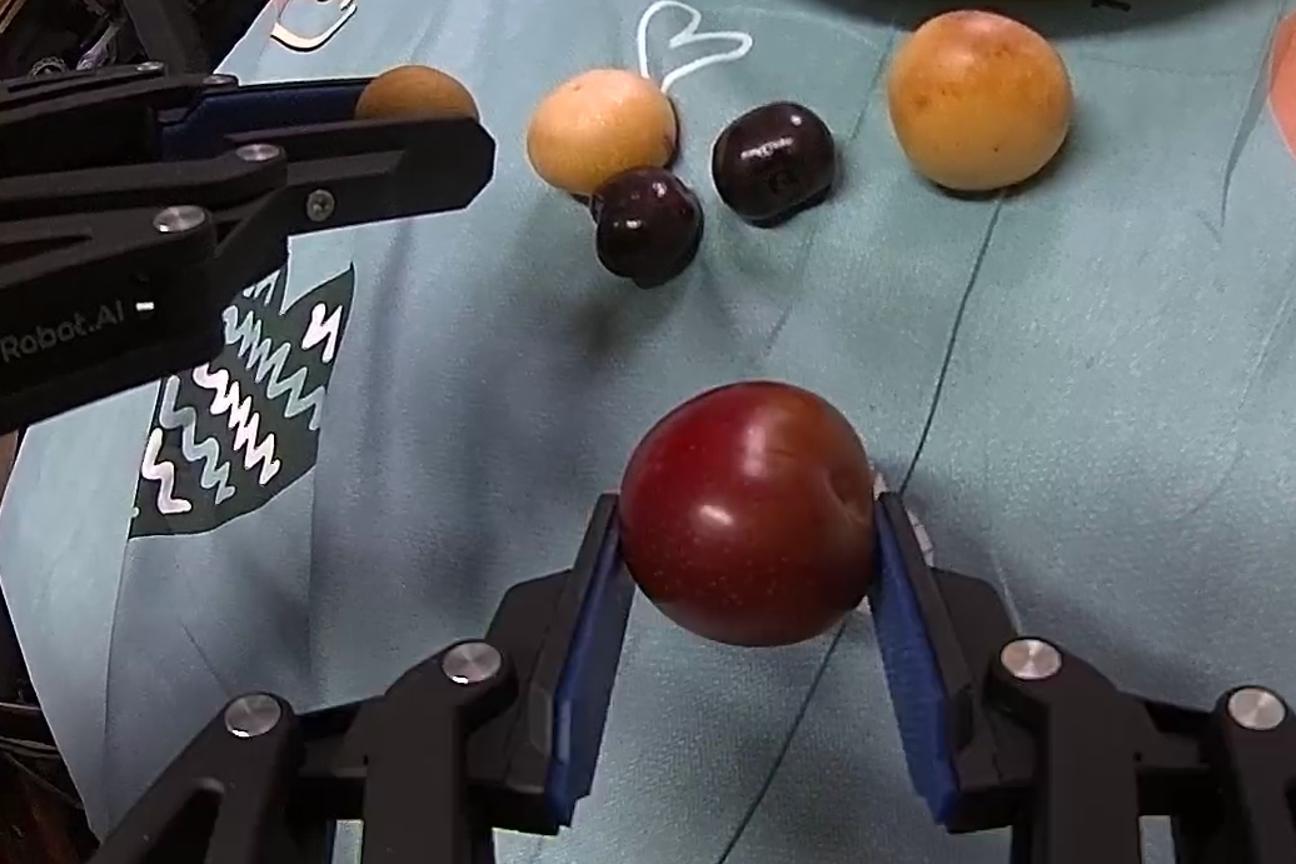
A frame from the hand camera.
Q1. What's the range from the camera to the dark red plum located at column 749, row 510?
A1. I'd estimate 9.7 cm.

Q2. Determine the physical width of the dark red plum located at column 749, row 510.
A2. 3.6 cm

